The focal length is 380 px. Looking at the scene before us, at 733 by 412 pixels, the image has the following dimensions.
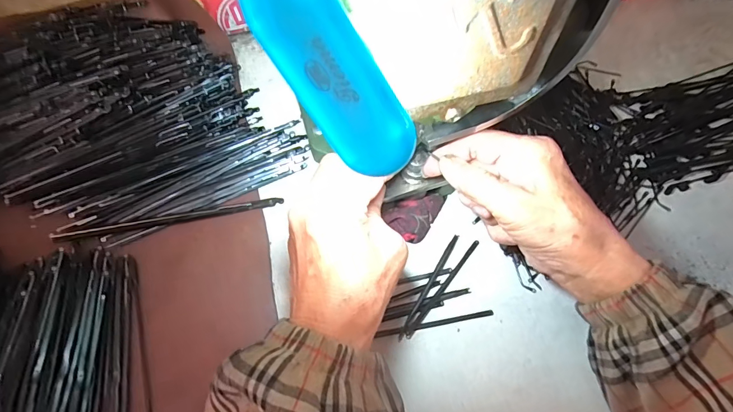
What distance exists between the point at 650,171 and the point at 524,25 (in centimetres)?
27.7

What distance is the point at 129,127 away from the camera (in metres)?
0.357

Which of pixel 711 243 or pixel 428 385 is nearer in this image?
pixel 428 385

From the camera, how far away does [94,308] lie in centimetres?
29.7

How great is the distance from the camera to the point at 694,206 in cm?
33.6

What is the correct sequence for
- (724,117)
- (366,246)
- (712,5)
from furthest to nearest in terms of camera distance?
(712,5) > (724,117) > (366,246)

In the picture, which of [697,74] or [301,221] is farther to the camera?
[697,74]

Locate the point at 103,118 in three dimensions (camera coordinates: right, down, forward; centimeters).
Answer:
(-23.9, -7.9, 35.0)

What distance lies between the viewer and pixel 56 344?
0.928 ft

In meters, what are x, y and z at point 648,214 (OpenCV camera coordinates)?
(0.247, 0.008, 0.337)

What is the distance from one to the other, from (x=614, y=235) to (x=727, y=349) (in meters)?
0.077

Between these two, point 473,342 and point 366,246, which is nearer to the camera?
point 366,246

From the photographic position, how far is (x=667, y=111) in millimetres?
377

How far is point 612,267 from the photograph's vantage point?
0.733 ft

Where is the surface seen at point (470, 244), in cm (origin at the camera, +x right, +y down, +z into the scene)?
(8.7, 3.3, 32.3)

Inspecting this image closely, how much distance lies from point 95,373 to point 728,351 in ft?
1.298

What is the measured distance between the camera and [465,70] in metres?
0.172

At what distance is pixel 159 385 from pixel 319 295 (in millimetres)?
165

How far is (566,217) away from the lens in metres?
0.225

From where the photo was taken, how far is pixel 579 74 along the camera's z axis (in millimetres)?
407

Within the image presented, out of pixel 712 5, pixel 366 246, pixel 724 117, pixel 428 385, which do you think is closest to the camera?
pixel 366 246

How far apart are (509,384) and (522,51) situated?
22.6cm

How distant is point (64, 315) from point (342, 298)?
23.9 centimetres
